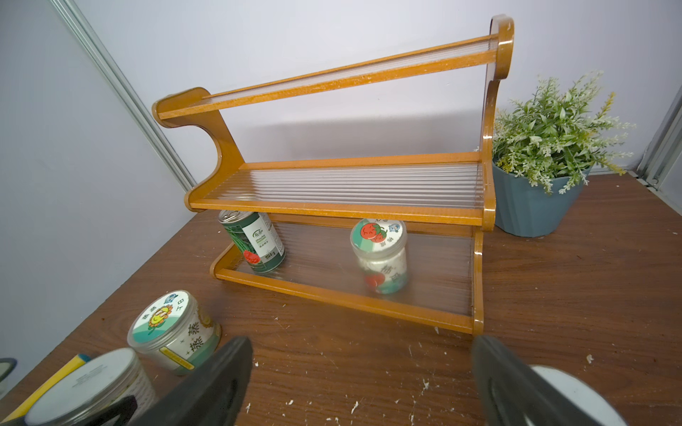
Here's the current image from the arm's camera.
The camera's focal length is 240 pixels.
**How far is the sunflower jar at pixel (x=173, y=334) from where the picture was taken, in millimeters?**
327

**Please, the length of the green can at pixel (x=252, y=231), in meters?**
0.125

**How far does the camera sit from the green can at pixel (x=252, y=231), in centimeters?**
41.5

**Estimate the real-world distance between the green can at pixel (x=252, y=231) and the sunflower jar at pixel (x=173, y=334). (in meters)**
0.170

